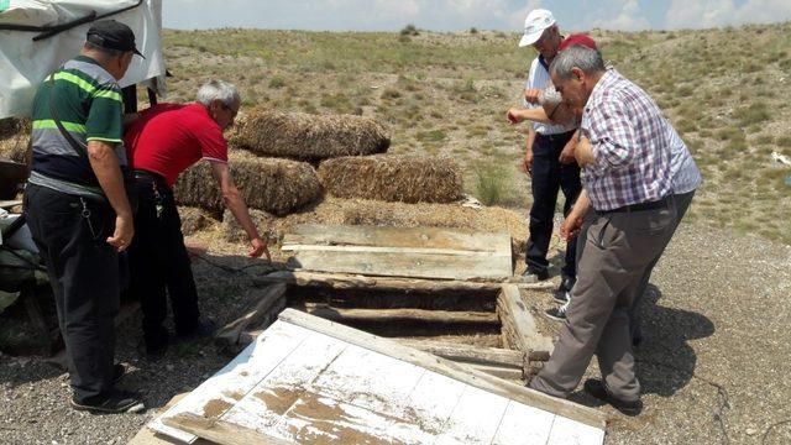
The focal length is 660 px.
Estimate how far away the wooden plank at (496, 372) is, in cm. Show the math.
Opposite edges: (465, 364), (521, 371)
Real size: about 37.3 cm
Apparent size = sqrt((521 - 465)^2 + (371 - 364)^2) = 56 px
Distance = focal length * real size / apparent size = 660 * 37.3 / 56 = 439.6 cm
